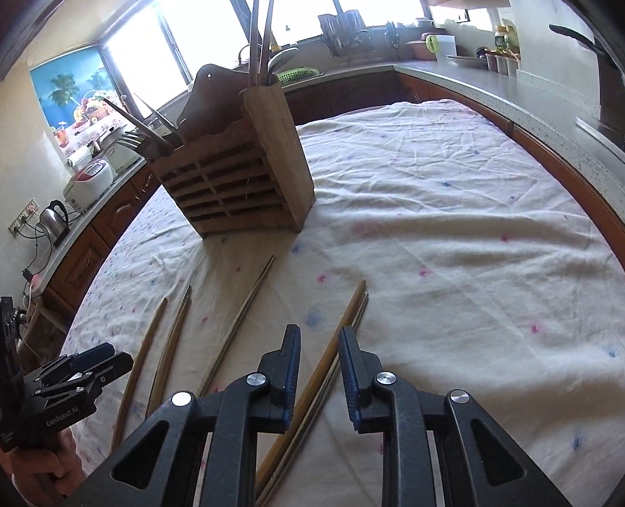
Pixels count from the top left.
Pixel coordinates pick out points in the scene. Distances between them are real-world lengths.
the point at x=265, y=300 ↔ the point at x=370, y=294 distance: 8 centimeters.
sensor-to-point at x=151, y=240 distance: 35 centimeters.
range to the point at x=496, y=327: 11 centimeters.
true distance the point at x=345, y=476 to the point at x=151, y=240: 41 centimeters.
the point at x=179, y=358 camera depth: 17 centimeters.
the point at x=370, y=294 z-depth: 16 centimeters.
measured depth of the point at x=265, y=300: 19 centimeters.
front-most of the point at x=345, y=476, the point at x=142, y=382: The point at x=345, y=476.
